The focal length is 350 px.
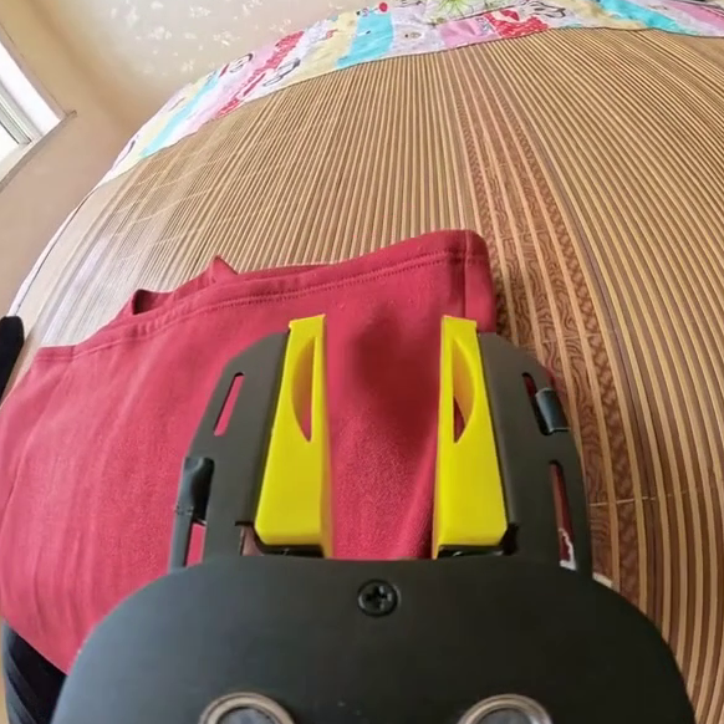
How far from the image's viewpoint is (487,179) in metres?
0.275

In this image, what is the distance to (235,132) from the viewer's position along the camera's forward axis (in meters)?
0.568

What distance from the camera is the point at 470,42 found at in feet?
1.563

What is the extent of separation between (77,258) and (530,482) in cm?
89.2

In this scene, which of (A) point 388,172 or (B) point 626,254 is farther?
(A) point 388,172

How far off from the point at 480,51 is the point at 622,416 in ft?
2.108

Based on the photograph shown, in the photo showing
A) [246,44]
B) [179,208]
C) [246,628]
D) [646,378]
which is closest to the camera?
[246,628]

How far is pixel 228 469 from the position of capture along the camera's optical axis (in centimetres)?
7.3

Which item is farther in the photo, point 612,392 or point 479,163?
point 479,163

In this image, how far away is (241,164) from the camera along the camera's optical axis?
1.535 feet

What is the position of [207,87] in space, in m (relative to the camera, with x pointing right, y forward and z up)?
(-0.634, 1.035, 1.068)

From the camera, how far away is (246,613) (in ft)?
0.150

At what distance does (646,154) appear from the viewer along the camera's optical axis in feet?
0.728

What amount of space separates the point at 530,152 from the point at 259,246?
0.955ft

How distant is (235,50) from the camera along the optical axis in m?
1.108

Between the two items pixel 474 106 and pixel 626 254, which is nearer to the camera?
pixel 626 254

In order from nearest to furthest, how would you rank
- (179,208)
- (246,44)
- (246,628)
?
(246,628), (179,208), (246,44)

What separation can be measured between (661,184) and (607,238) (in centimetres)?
9.7

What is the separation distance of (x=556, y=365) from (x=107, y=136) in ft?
7.252

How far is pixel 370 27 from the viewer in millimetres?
749

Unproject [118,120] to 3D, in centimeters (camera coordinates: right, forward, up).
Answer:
(-137.5, 135.3, 129.1)

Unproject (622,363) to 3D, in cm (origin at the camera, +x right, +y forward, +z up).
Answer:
(14.9, 16.7, -0.4)

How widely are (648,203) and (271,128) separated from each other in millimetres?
567
